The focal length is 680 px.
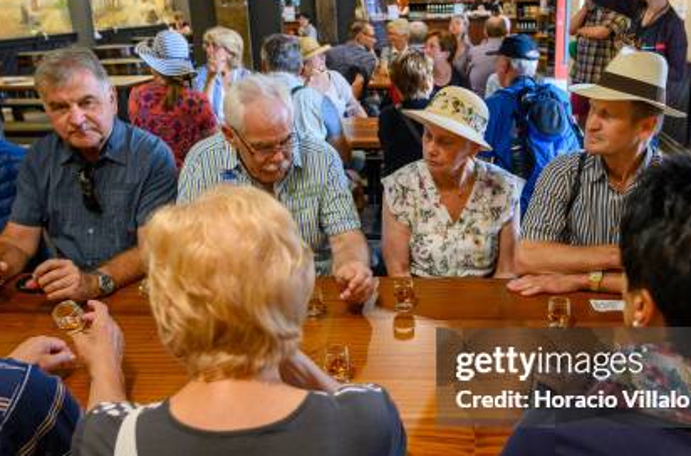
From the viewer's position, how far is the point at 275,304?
1039 millimetres

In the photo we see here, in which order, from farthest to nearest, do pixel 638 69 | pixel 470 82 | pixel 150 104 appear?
pixel 470 82 → pixel 150 104 → pixel 638 69

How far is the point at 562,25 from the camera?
13902 millimetres

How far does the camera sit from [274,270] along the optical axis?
104 cm

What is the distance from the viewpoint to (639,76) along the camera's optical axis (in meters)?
2.23

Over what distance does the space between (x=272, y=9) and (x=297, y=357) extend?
724cm

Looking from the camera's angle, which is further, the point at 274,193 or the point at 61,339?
the point at 274,193

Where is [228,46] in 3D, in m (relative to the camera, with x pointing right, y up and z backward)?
(-0.80, 1.24, -4.74)

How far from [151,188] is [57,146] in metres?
0.38

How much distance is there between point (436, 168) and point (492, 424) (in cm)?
120

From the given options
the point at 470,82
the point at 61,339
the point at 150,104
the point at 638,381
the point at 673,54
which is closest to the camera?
the point at 638,381

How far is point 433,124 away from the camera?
93.4 inches

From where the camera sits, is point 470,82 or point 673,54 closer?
point 673,54

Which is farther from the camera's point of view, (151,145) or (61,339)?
(151,145)

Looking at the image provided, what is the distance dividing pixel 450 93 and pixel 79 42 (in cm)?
1356

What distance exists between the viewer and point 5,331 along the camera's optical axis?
195cm

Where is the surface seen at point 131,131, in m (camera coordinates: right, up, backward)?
(-0.80, 0.36, -2.56)

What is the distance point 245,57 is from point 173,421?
712 cm

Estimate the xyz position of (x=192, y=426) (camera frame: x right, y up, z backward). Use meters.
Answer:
(-0.22, -0.29, -0.98)

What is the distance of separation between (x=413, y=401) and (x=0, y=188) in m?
1.98

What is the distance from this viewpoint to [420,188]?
2.50m

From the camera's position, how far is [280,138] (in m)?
2.24

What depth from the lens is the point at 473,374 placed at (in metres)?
1.61
